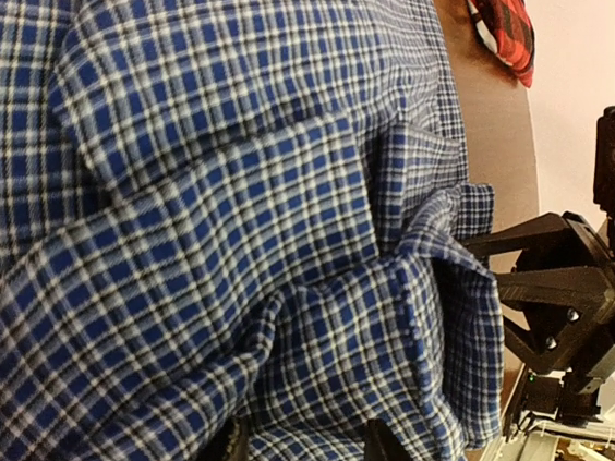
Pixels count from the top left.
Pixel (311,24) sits 4.0 in from the camera.
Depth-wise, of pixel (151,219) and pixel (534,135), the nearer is pixel (151,219).
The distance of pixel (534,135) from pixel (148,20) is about 27.6 in.
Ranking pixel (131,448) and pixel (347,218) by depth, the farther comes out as pixel (347,218).
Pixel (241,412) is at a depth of 3.8 in.
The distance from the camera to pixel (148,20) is 2.6 in.
